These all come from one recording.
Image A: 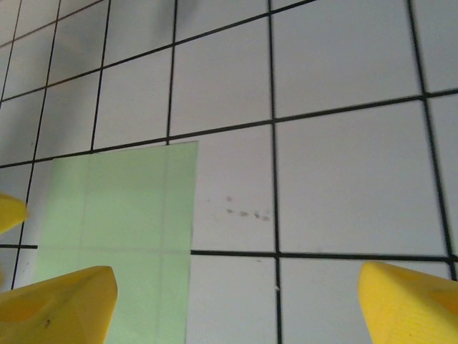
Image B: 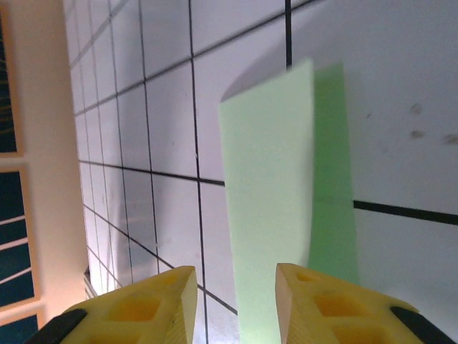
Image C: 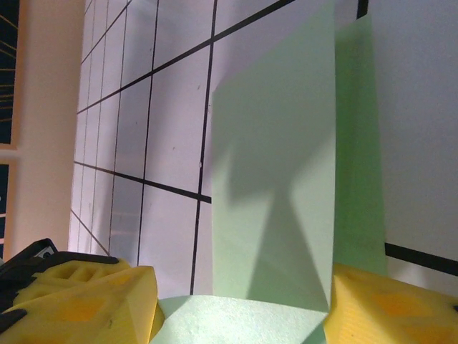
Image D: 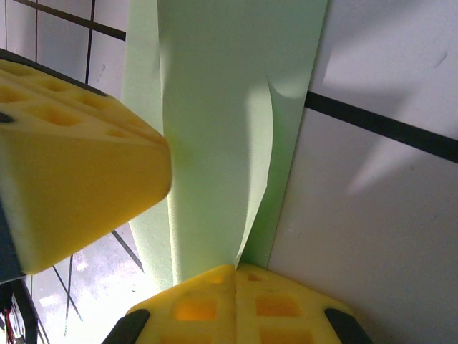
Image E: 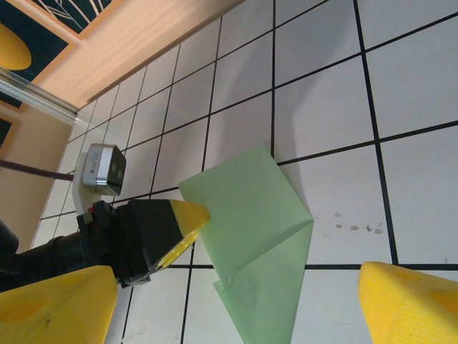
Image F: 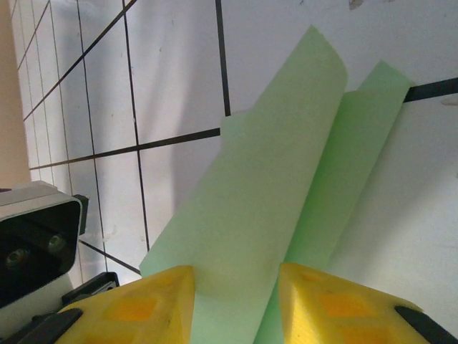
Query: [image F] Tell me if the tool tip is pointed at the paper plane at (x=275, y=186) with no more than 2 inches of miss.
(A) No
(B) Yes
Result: B
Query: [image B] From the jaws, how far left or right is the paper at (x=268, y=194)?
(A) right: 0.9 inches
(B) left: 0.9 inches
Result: A
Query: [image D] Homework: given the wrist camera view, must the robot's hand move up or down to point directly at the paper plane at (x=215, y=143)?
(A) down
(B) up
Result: B
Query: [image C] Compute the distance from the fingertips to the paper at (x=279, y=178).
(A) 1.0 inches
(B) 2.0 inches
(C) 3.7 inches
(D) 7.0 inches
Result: B
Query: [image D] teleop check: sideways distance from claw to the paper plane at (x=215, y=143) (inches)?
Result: left: 0.3 inches
